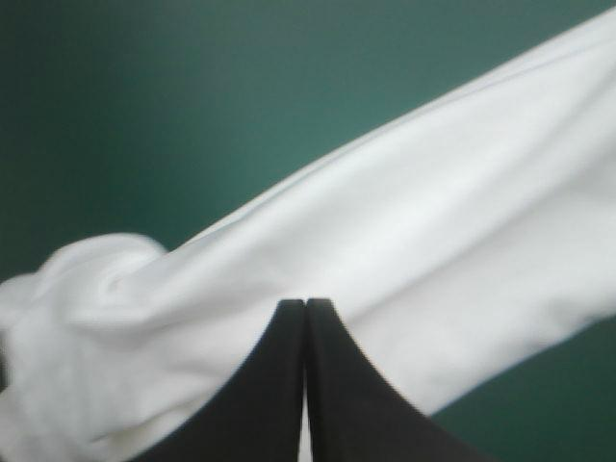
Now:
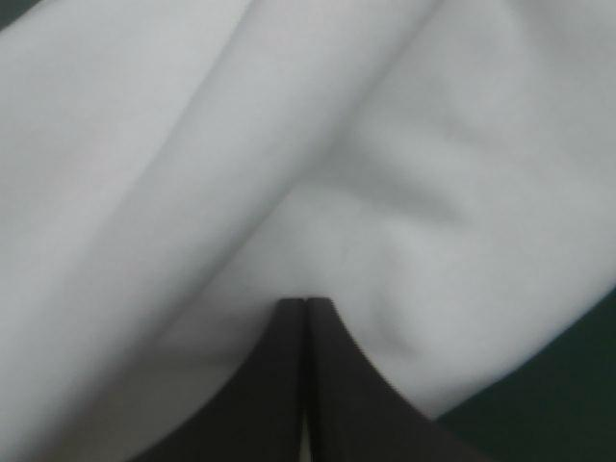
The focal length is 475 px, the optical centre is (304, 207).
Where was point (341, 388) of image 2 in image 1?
on the gripper
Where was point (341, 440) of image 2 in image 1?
on the gripper
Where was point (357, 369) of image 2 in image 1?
on the gripper
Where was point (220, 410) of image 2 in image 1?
on the gripper
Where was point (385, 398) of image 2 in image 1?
on the gripper
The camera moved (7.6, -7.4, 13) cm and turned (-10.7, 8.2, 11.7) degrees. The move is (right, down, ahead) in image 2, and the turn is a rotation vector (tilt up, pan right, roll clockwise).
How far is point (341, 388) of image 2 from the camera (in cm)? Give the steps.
Match in image 1: it moves with the camera, so can't triangulate
Estimated depth ≈ 7.7 cm
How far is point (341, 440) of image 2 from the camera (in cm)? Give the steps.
Match in image 1: it moves with the camera, so can't triangulate
Estimated depth ≈ 6.3 cm
